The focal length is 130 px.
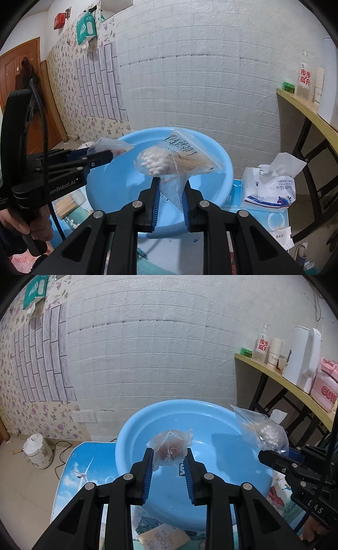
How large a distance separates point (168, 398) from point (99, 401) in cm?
39.5

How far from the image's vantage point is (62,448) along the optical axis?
0.797 meters

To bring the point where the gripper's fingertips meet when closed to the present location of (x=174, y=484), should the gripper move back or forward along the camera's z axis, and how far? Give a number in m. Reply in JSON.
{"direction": "forward", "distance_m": 0.081}

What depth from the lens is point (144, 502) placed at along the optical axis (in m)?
0.067

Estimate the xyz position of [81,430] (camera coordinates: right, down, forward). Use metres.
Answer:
(-0.617, 0.082, 0.769)

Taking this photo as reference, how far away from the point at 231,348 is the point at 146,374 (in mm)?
463

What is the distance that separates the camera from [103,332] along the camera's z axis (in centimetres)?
44.1

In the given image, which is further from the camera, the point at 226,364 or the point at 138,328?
the point at 226,364

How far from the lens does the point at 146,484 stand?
3.08 inches

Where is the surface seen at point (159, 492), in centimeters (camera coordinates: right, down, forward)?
(-1.6, 12.8, 19.8)

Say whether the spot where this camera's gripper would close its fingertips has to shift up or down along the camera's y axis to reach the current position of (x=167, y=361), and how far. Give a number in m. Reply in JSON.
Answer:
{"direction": "up", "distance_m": 0.304}

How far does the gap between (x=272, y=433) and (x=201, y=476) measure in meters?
0.092

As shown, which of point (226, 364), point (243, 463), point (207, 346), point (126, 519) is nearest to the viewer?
point (126, 519)

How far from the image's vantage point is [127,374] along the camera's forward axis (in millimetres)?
591

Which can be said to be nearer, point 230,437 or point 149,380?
point 230,437

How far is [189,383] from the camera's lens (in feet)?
2.149

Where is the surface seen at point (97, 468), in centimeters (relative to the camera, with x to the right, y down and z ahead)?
(-15.0, 10.4, 22.9)

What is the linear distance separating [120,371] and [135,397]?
0.161m

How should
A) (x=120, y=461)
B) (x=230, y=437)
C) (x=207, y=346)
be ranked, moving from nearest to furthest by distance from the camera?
1. (x=120, y=461)
2. (x=230, y=437)
3. (x=207, y=346)

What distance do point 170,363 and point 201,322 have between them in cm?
25.6

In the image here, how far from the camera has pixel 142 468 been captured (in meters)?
0.089

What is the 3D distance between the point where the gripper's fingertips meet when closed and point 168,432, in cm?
2.1

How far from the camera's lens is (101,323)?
0.412 meters

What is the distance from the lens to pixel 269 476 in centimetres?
13.2

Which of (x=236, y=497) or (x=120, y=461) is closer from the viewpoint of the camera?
(x=236, y=497)

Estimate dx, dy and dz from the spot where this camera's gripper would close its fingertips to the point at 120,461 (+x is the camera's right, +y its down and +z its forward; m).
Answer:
(-0.059, 0.018, 0.016)

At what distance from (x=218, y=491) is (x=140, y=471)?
0.179 feet
